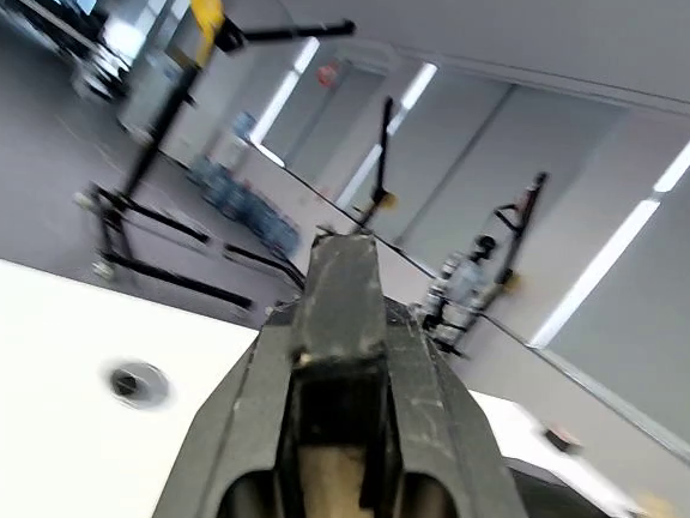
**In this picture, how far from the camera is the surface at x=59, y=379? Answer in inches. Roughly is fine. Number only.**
10

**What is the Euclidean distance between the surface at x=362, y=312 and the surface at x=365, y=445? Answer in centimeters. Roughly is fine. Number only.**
2

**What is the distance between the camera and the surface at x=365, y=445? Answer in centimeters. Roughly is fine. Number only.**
6

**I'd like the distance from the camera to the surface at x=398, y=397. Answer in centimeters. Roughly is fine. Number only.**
6

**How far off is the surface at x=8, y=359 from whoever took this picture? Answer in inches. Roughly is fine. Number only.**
10

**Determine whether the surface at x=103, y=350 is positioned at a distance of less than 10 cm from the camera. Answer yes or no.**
no

